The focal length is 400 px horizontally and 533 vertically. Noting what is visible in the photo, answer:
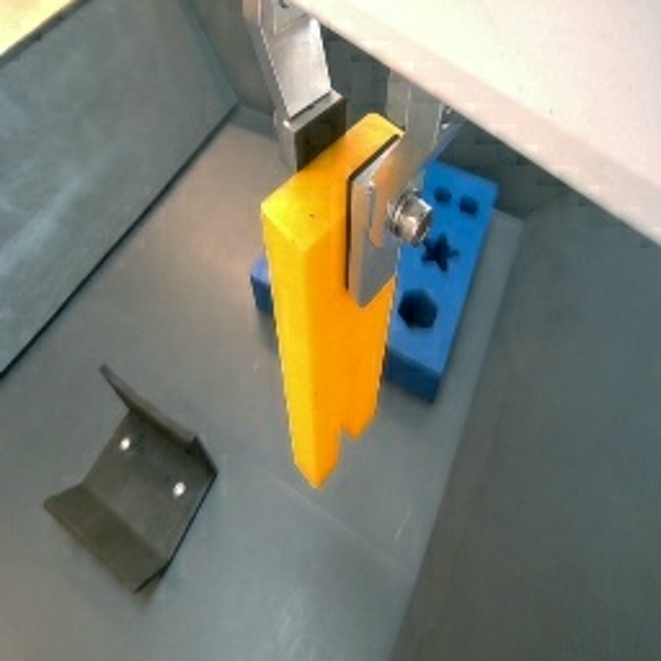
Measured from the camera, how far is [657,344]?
30.9 cm

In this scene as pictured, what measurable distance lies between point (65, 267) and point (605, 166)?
1.960 feet

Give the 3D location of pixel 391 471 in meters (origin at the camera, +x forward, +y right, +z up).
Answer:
(0.410, 0.069, -0.107)

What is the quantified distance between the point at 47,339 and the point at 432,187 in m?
0.51

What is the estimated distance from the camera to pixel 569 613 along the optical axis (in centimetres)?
25.6

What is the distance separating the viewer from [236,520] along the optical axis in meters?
0.40

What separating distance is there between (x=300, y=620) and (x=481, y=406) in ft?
0.77

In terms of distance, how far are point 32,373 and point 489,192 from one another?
0.58 metres

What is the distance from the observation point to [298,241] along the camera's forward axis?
0.414 ft

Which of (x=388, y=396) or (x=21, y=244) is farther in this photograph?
(x=21, y=244)

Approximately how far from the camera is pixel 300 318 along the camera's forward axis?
0.492ft

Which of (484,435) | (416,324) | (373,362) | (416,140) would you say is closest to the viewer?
(416,140)

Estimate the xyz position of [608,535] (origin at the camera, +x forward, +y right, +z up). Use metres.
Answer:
(0.264, 0.188, -0.102)

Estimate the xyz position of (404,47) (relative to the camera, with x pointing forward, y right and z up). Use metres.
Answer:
(0.076, 0.015, 0.041)

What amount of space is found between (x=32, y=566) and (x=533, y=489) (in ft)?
1.51

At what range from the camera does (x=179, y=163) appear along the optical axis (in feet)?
2.03

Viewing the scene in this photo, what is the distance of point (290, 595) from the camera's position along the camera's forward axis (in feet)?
1.20

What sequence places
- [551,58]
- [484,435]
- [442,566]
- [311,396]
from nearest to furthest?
[551,58] → [311,396] → [442,566] → [484,435]

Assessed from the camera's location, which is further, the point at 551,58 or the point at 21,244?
the point at 21,244

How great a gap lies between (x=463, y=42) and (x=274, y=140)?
2.019ft

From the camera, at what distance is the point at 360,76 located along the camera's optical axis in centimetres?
57.0

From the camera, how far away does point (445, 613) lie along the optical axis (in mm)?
320

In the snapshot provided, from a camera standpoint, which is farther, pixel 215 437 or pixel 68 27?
pixel 68 27
